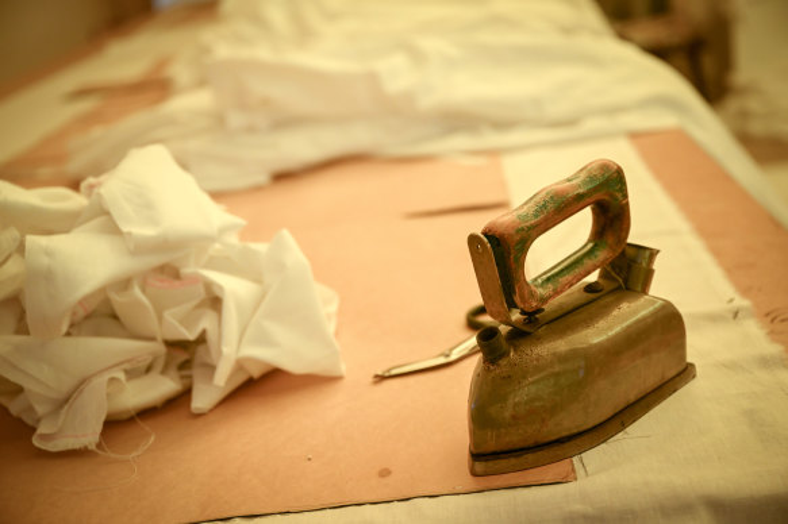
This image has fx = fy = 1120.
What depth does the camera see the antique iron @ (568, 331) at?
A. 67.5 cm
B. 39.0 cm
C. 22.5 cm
A
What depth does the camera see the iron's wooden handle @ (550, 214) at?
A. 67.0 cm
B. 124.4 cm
A
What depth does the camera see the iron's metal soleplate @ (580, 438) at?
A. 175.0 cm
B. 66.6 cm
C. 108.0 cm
B
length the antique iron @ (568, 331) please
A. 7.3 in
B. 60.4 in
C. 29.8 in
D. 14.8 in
A
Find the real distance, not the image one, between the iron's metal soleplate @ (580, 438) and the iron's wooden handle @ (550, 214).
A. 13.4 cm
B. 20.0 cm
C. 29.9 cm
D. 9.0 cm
A
